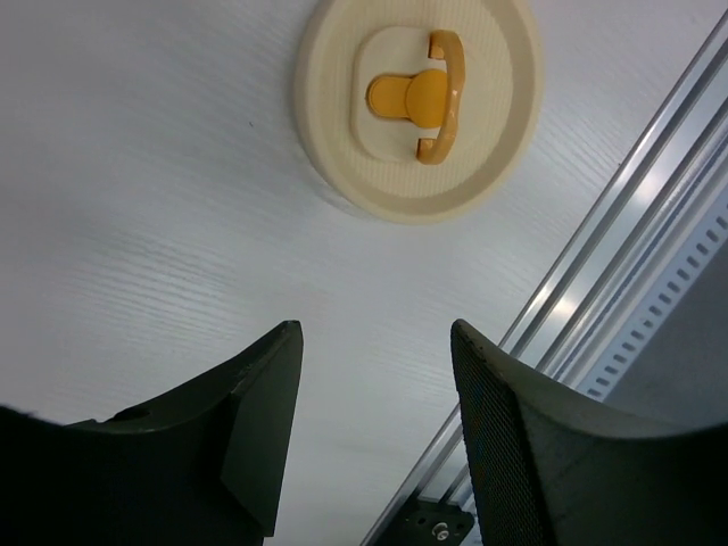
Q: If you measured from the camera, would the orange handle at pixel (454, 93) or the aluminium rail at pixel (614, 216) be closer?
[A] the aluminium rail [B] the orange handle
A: B
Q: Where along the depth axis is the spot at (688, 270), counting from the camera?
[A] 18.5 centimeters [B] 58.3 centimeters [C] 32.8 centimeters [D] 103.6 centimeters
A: C
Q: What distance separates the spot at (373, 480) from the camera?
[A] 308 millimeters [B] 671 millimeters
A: A
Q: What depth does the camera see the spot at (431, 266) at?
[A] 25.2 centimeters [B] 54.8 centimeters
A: A
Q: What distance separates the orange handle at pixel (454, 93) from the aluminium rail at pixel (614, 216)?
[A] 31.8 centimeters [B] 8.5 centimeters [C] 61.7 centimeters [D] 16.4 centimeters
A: D
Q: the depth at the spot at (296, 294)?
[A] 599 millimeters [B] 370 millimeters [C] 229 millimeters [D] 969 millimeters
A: C
